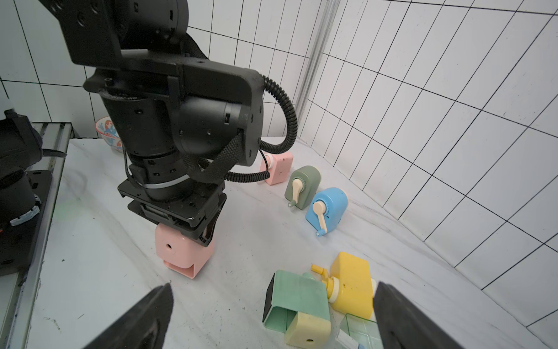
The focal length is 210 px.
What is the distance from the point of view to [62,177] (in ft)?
1.232

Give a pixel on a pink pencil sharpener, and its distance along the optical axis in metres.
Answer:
(181, 253), 0.253 metres

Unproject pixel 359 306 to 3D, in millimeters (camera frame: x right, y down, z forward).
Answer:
(116, 178, 307)

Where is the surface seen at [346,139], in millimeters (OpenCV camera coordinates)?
(228, -112, 733)

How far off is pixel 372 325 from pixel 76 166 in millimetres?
596

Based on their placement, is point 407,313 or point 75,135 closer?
point 407,313

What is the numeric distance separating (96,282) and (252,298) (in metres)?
0.206

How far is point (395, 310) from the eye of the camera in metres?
0.083

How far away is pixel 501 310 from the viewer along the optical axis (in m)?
0.436

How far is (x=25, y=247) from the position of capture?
26.5 cm

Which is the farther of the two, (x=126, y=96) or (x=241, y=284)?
(x=241, y=284)

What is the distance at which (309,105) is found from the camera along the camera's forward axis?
2.829 feet

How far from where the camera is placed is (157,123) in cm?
16.7

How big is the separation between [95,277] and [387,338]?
344mm

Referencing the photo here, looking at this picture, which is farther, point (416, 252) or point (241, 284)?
point (416, 252)

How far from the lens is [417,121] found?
0.564 metres

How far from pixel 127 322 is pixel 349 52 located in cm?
80.6

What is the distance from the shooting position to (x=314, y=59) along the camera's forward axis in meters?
0.796
